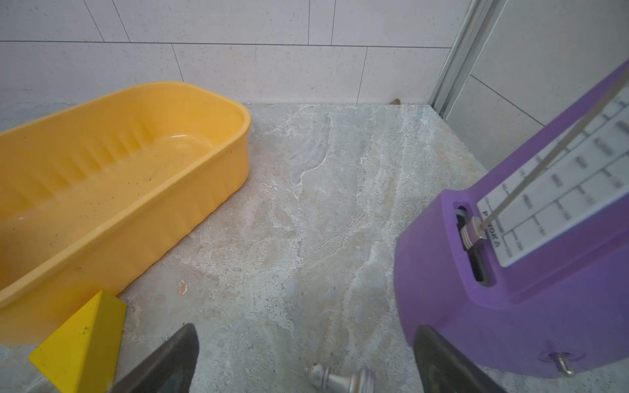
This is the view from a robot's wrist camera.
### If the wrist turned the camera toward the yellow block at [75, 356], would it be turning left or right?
Left

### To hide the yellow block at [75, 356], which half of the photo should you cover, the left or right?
Left

